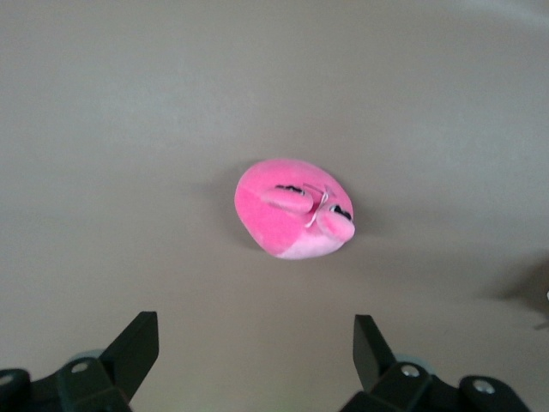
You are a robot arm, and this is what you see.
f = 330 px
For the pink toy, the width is 16.9 cm.
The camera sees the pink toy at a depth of 43.6 cm.
